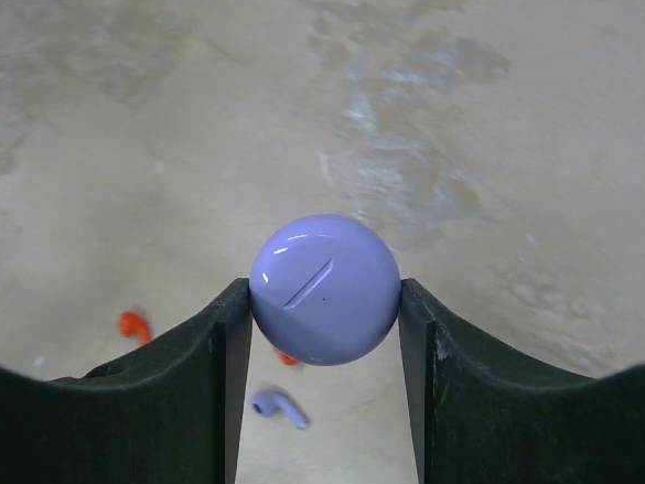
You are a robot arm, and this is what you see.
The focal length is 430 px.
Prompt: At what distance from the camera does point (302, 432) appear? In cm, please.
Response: 24.1 cm

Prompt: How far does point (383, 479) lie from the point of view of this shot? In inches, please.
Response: 8.9 in

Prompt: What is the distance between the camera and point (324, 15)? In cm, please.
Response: 28.1 cm

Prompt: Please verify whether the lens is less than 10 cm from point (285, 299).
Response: no

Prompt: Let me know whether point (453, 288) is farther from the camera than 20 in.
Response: no

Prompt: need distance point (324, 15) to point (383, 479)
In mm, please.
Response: 280 mm

